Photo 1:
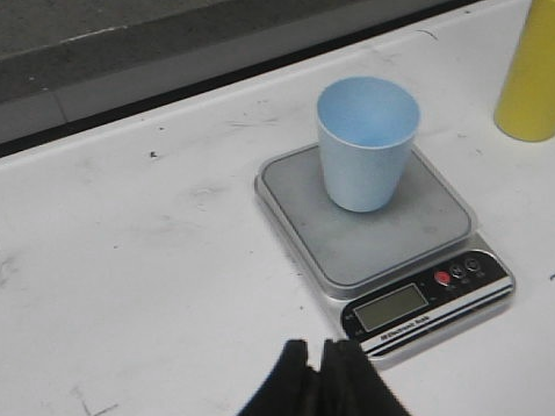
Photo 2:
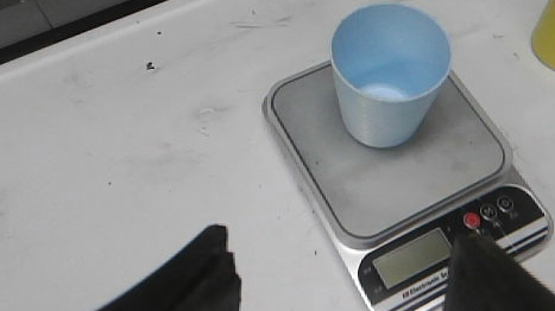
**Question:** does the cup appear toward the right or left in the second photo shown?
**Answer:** Right

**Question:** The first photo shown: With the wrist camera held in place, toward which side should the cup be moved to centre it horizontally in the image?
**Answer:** Left

